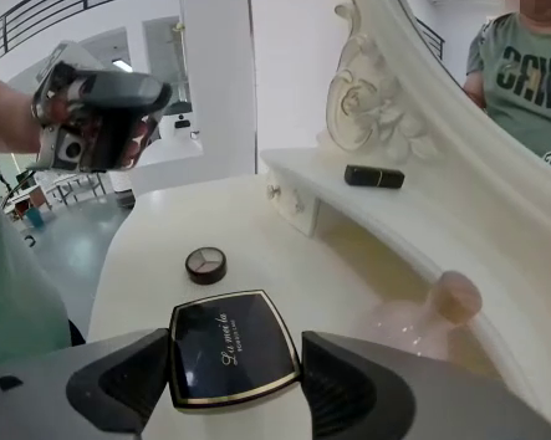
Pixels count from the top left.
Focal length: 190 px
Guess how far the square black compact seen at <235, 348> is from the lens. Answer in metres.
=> About 0.080 metres.
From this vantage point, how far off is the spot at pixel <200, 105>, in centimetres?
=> About 67.8 centimetres.
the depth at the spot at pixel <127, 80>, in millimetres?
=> About 106 millimetres.
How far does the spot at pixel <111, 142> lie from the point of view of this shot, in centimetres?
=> About 14.1 centimetres.
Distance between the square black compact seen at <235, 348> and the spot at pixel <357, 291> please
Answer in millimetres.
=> About 170 millimetres.
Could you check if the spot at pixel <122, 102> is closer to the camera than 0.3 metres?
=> Yes.
